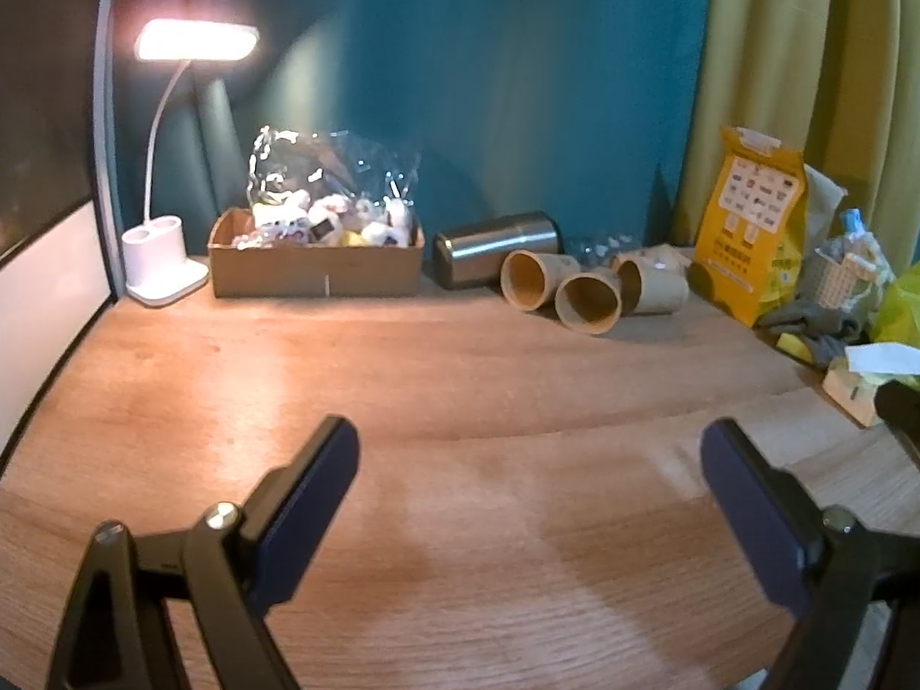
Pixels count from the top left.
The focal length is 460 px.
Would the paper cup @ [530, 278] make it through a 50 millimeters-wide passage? nope
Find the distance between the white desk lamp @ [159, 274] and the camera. Around 41.3 centimeters.
